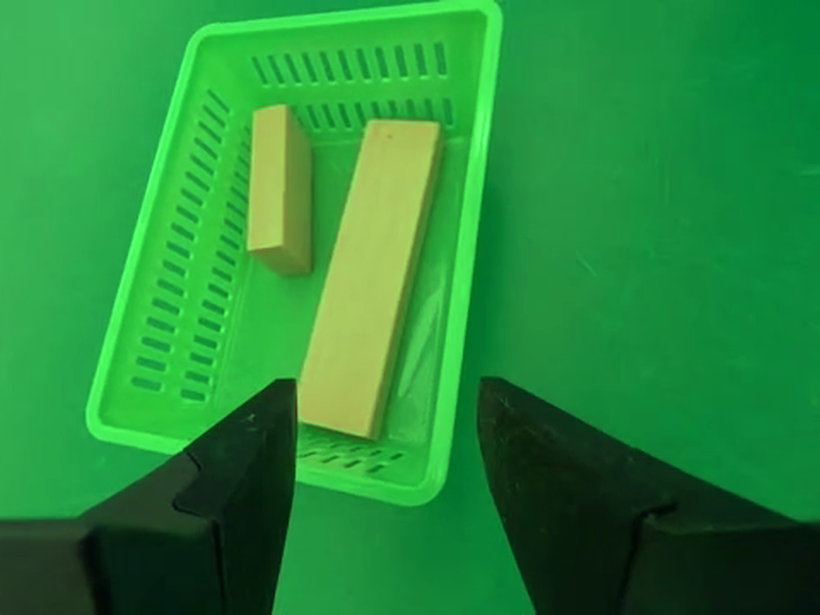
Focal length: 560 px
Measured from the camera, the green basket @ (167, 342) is 20 centimetres away.
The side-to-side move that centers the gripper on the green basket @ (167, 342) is 7 centimetres left.
